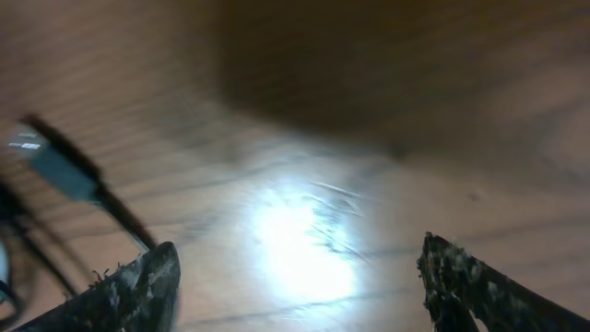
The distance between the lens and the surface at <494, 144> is 12.6 cm.
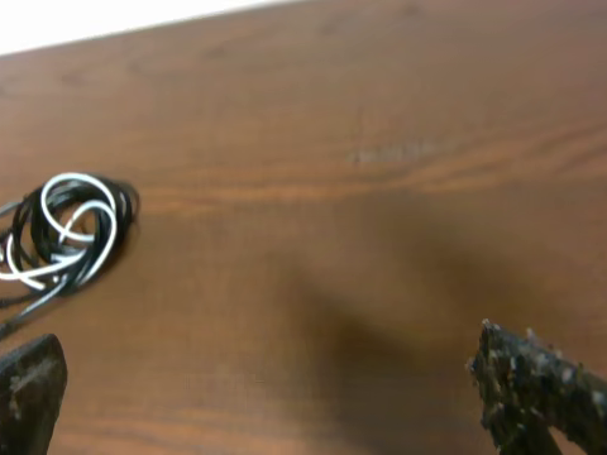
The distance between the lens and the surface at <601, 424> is 6.4 cm.
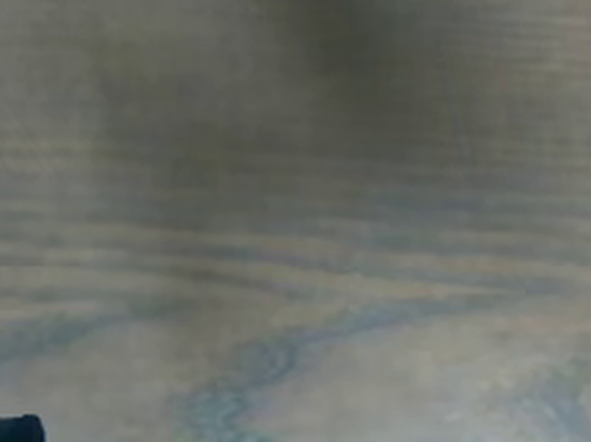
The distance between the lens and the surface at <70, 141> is 30.5 cm.
